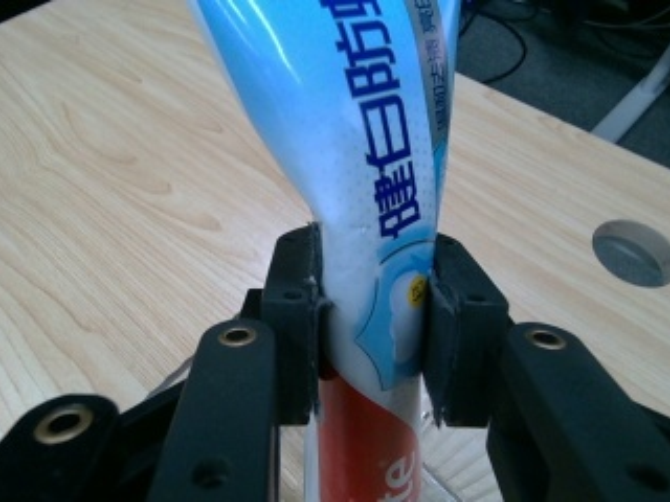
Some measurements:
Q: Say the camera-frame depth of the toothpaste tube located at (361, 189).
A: 3 inches
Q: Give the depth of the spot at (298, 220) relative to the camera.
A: 11 inches
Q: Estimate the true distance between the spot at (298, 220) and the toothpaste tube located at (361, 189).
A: 8 inches
